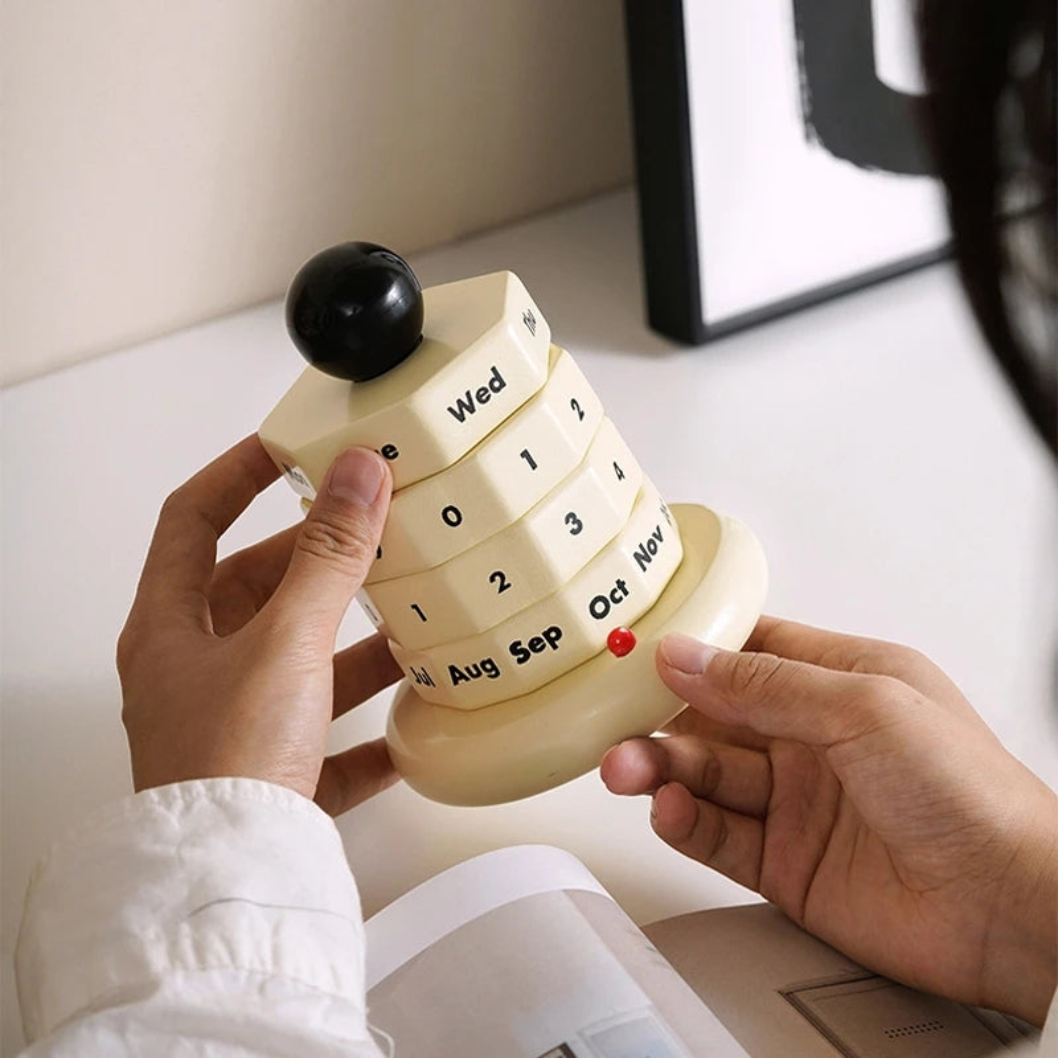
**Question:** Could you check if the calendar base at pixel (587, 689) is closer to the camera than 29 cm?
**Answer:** no

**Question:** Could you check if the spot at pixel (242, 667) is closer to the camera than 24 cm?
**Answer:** no

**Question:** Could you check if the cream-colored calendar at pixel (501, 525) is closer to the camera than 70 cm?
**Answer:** yes

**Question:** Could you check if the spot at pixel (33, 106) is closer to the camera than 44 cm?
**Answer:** no

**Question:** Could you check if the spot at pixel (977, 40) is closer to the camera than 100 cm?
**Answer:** yes

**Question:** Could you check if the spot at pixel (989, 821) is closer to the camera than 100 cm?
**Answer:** yes

